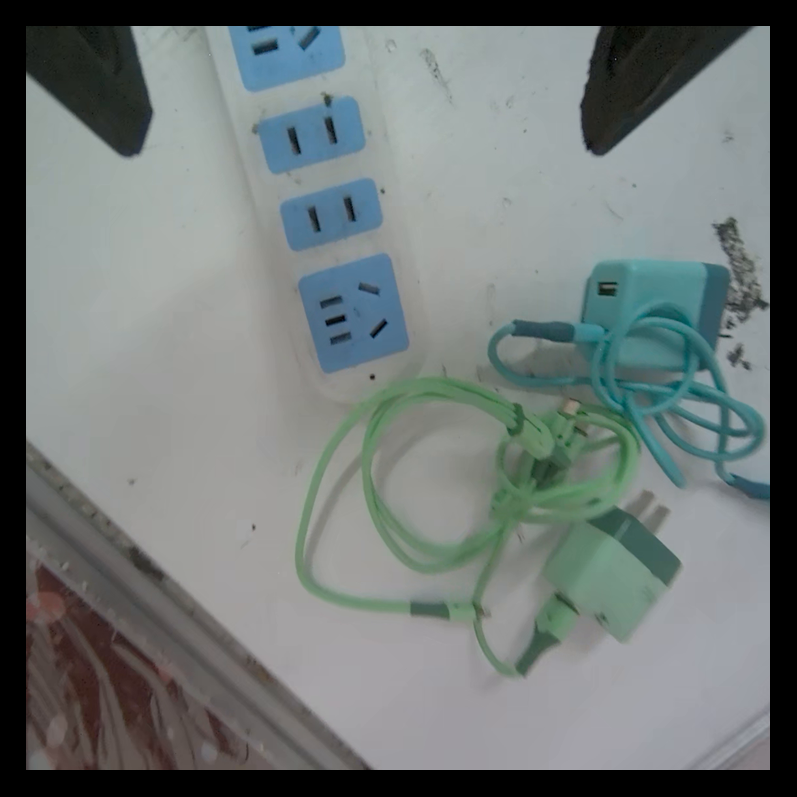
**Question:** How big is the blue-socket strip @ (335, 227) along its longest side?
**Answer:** about 3.5 centimeters

